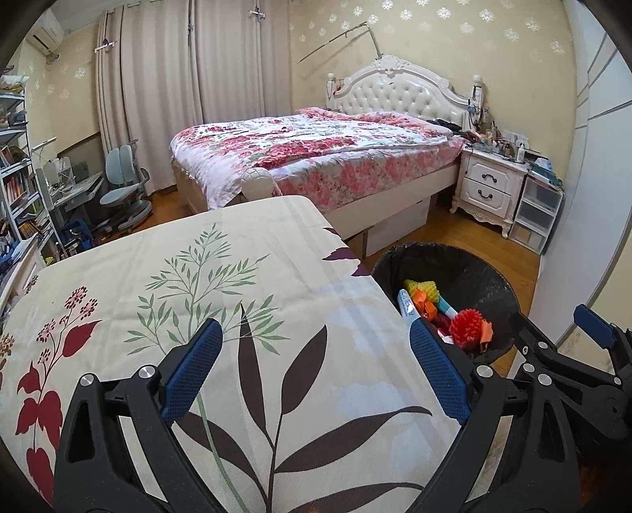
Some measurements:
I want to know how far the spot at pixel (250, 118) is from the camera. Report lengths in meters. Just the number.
2.66
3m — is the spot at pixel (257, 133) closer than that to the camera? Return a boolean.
True
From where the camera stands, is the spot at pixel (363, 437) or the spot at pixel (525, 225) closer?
spot at pixel (363, 437)
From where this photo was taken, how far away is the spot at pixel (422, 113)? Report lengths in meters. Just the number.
1.85
